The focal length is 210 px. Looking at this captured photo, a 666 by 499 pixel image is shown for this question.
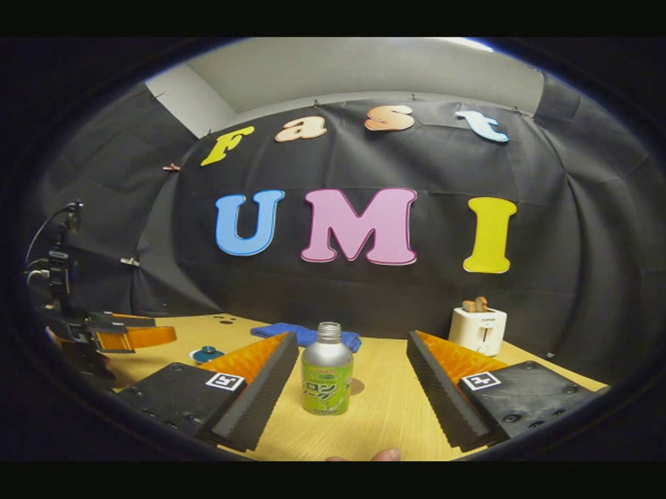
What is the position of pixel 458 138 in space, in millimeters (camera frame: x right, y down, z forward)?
(470, -518, 580)

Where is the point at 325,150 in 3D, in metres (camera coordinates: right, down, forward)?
(-0.039, -0.426, 0.701)

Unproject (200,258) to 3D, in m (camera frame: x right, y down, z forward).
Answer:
(-0.587, 0.031, 0.781)

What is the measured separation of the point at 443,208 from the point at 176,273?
109.2 cm

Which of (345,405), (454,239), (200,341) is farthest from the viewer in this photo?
(454,239)

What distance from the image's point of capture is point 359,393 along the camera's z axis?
0.976 feet

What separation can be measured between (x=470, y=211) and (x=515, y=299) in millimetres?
394

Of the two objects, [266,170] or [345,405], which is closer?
[345,405]

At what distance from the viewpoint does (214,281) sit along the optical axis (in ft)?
2.588

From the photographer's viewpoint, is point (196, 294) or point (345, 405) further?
point (196, 294)

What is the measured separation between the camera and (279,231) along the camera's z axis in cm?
71.9

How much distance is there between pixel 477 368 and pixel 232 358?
0.135 m

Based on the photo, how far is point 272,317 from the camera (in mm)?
722

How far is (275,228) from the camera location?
723 millimetres

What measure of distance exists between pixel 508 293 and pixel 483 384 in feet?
2.326

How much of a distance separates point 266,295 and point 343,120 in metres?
0.852

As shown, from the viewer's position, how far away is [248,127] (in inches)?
30.20

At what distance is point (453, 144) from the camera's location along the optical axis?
58.6 centimetres

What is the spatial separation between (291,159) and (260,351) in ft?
2.586

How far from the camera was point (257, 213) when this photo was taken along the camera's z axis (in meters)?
0.743

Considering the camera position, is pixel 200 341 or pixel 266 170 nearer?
pixel 200 341

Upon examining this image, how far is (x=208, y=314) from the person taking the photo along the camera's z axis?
2.612ft

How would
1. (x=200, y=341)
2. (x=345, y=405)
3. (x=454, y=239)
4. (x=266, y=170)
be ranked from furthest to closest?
(x=266, y=170) > (x=454, y=239) > (x=200, y=341) > (x=345, y=405)
